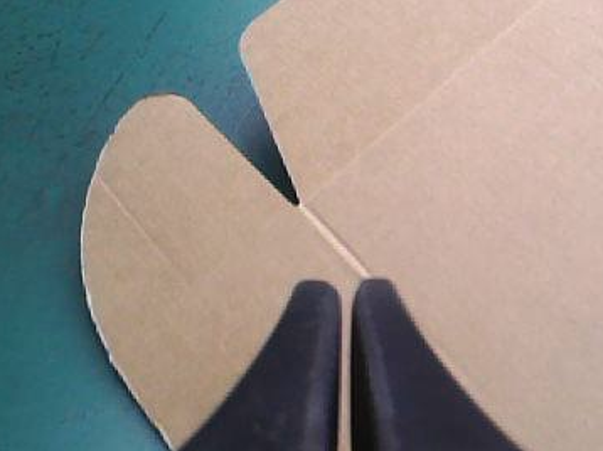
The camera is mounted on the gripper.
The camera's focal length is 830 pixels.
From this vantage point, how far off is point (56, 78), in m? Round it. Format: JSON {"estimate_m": 0.44}
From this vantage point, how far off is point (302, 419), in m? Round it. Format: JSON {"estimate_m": 0.09}
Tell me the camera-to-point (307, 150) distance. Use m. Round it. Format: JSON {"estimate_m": 0.38}
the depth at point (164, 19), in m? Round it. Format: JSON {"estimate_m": 0.47}
